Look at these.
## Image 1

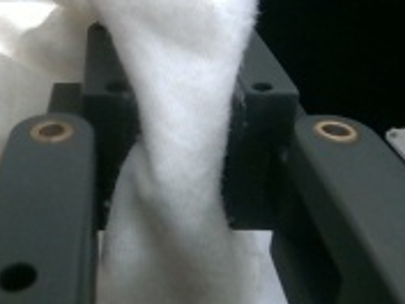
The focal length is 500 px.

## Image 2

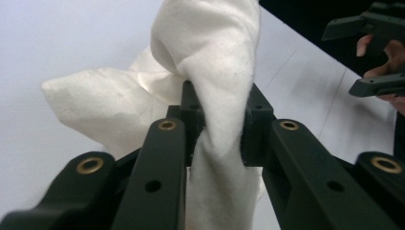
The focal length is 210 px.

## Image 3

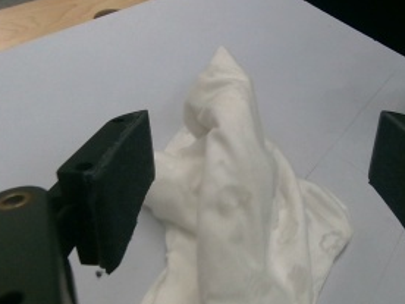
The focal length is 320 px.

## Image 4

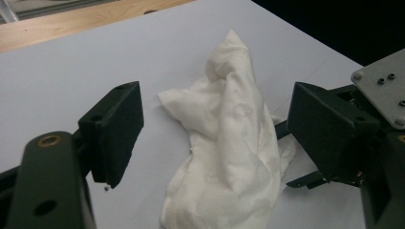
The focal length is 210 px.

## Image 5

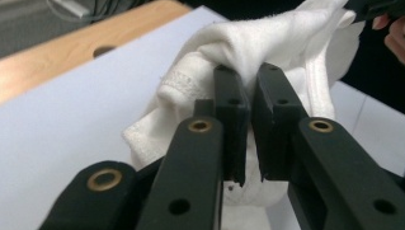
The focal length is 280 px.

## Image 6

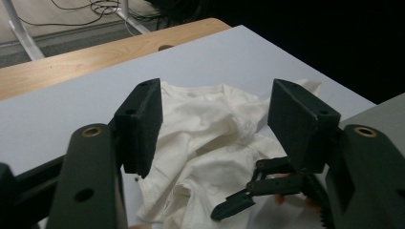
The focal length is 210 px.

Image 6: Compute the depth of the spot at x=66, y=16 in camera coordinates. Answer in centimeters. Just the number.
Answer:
162.4
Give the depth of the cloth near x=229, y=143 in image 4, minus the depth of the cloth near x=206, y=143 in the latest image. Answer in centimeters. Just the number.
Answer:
-8.3
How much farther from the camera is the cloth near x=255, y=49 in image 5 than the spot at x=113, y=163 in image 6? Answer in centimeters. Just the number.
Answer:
5.1
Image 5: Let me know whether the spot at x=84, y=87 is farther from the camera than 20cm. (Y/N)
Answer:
Y
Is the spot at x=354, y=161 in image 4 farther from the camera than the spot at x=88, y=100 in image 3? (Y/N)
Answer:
N
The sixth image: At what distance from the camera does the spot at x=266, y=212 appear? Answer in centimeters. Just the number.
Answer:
24.1
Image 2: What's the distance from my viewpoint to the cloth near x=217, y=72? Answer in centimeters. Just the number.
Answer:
8.8
